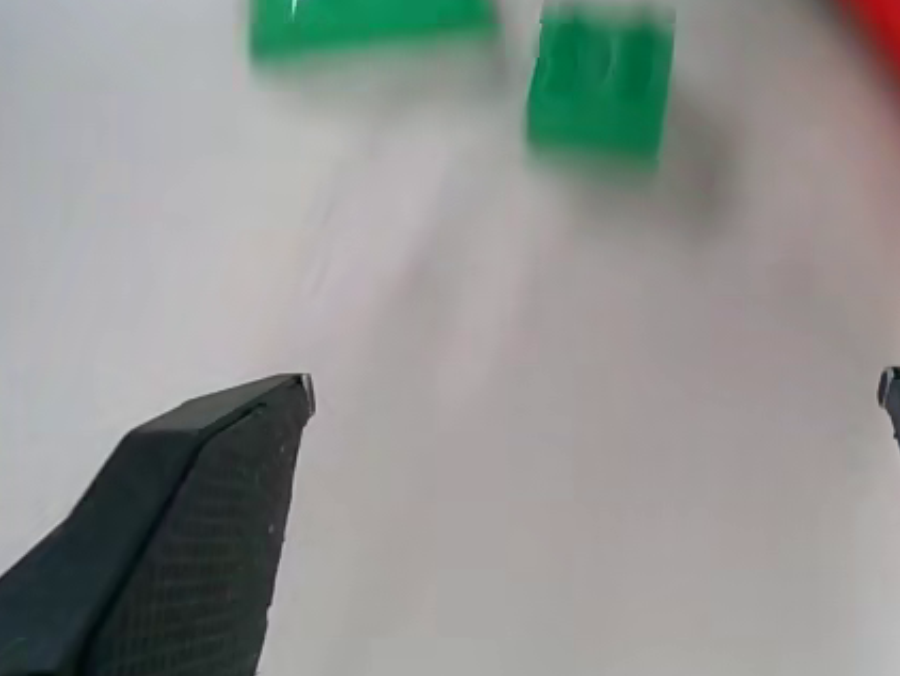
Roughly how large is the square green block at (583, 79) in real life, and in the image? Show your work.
True size ≈ 3.0 cm
Edge pixels: (536, 72), (669, 93)
Apparent size = √((669 − 536)² + (93 − 72)²) = 135 px
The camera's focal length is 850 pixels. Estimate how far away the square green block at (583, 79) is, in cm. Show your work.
Distance from the camera = focal length × true size / apparent size = 850 × 3.0 / 135 = 18.9 cm
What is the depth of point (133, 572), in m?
0.061
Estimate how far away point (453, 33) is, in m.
0.213
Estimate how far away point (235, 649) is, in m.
0.078
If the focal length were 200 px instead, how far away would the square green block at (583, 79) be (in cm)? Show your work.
Distance from the camera = focal length × true size / apparent size = 200 × 3.0 / 135 = 4.4 cm
